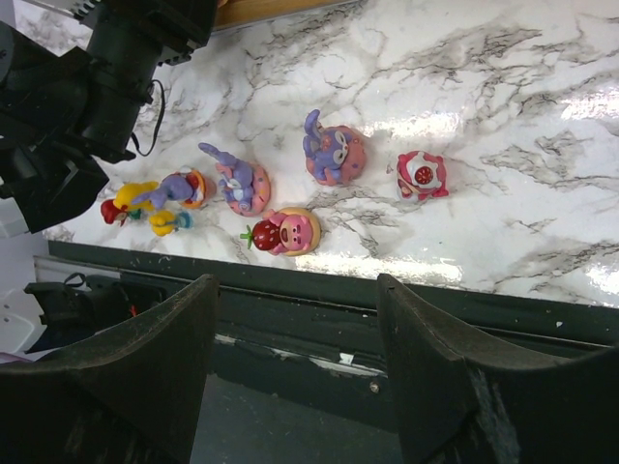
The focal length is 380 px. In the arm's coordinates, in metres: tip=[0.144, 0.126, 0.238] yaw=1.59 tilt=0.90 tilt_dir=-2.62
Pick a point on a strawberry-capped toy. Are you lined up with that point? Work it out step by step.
Strawberry-capped toy: at (422, 174)
Going straight down, the gripper lands at: (437, 229)
Gap right in the image: about 0.004 m
Gap up in the image: about 0.048 m
Image right, in the arm's axes = (cos(yaw), sin(yaw)) = (cos(1.59), sin(1.59)) = (-0.019, 1.000)
Image up, in the arm's axes = (-sin(yaw), cos(yaw)) = (-1.000, -0.019)
Move = gap right * image right + gap up * image up = 0.004 * (-0.019, 1.000) + 0.048 * (-1.000, -0.019) = (-0.048, 0.003) m
Goal = tip + move = (0.144, 0.126) + (-0.048, 0.003) = (0.096, 0.129) m
Length of the move = sqrt((-0.048)^2 + 0.003^2) = 0.048 m
Lined up (within 0.02 m)? 0.048 >= 0.02, so no
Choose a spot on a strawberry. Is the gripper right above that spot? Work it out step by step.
Strawberry: at (265, 234)
Going straight down, the gripper lands at: (437, 229)
Gap right in the image: about -0.155 m
Gap up in the image: about -0.006 m
Image right, in the arm's axes = (cos(yaw), sin(yaw)) = (cos(1.59), sin(1.59)) = (-0.019, 1.000)
Image up, in the arm's axes = (-sin(yaw), cos(yaw)) = (-1.000, -0.019)
Move = gap right * image right + gap up * image up = -0.155 * (-0.019, 1.000) + (-0.006) * (-1.000, -0.019) = (0.009, -0.155) m
Goal = tip + move = (0.144, 0.126) + (0.009, -0.155) = (0.153, -0.029) m
Length of the move = sqrt(0.009^2 + (-0.155)^2) = 0.155 m
Lined up (within 0.02 m)? 0.155 >= 0.02, so no
